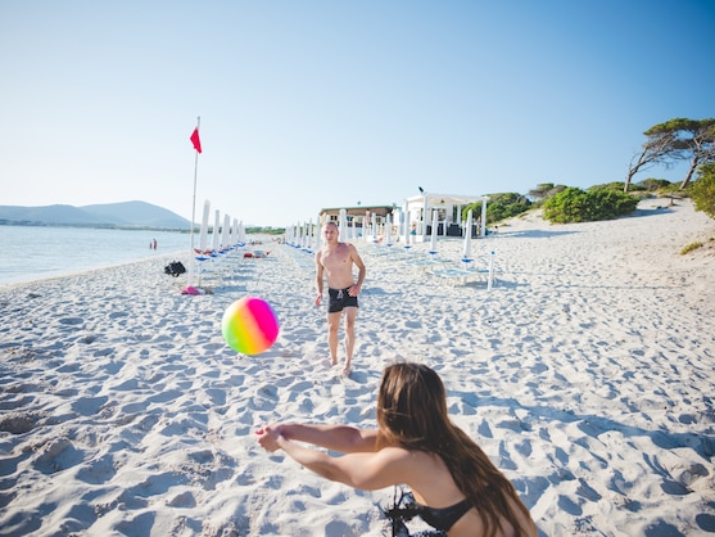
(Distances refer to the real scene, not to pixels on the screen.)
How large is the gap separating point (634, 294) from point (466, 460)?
363 inches

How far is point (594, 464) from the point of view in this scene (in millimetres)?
2580

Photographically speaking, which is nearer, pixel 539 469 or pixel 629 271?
pixel 539 469

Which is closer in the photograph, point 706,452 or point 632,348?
point 706,452

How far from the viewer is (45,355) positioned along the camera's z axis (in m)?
3.97

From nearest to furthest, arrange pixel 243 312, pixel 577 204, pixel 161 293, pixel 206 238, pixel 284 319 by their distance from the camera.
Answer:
pixel 243 312, pixel 284 319, pixel 161 293, pixel 206 238, pixel 577 204

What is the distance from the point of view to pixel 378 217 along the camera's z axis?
1793 inches

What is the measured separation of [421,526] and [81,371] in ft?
12.2

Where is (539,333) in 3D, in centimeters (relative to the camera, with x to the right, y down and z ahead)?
(294, 105, 576)

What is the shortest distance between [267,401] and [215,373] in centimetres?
91

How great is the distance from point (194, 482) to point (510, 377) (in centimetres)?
337

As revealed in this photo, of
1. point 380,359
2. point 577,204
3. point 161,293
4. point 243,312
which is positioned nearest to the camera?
point 243,312

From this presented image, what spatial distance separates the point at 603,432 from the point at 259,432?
9.73 ft

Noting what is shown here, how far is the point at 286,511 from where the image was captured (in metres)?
1.99

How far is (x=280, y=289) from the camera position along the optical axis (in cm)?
940

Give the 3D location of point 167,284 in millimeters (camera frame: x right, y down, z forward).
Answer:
(-5327, 456, 9602)

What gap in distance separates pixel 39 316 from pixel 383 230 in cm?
2585

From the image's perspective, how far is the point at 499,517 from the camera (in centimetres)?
130

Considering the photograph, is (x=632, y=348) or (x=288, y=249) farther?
(x=288, y=249)

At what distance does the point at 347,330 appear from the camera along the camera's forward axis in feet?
13.0

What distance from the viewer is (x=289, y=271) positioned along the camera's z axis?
13.5 meters

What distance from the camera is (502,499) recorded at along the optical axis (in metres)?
1.30

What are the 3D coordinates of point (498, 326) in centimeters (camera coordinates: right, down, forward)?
(242, 101, 611)
